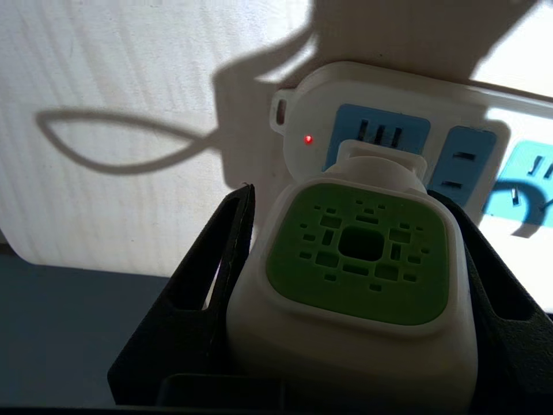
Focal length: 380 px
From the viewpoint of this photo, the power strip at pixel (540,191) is 153mm away.
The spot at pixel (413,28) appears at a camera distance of 156mm.
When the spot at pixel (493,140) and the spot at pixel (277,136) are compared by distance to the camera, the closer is the spot at pixel (493,140).
